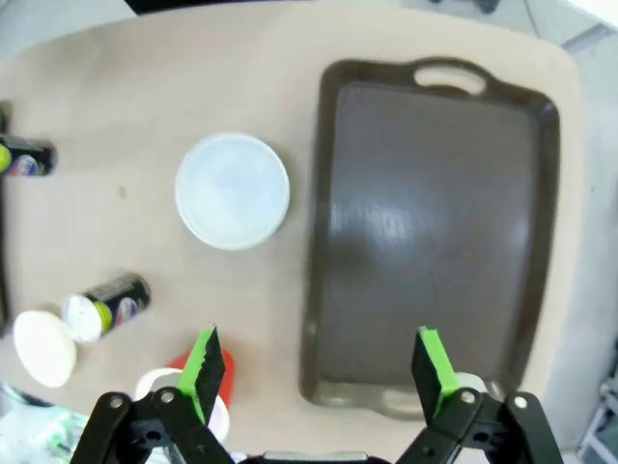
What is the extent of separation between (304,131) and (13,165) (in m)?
0.356

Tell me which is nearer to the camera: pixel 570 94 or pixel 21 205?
pixel 570 94

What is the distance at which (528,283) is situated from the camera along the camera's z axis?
0.373 meters

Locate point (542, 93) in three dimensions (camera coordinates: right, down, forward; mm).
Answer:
(275, -172, 325)

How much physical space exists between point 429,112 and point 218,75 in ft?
0.793

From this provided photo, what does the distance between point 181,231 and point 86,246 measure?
0.476 ft

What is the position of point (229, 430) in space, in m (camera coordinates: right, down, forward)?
(-0.109, 0.259, 0.417)

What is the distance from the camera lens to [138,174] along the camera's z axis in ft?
1.248

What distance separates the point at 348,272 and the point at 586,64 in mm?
1695

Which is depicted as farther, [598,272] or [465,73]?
[598,272]

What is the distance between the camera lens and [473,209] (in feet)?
1.206

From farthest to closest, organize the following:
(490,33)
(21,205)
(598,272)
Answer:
(598,272) → (21,205) → (490,33)

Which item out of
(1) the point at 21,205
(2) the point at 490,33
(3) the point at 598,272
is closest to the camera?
(2) the point at 490,33

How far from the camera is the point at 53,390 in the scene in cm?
42.8

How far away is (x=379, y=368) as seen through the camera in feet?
1.296

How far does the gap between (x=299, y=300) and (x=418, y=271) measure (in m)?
0.138

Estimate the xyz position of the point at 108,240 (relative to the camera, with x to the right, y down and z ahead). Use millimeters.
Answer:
(-254, 2, 392)

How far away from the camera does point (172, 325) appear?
402 millimetres

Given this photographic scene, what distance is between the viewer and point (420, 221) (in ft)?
1.219

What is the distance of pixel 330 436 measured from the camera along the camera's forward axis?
413 millimetres

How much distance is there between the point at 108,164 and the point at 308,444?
44.5 centimetres

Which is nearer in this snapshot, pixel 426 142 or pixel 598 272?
pixel 426 142

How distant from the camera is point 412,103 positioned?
356 mm
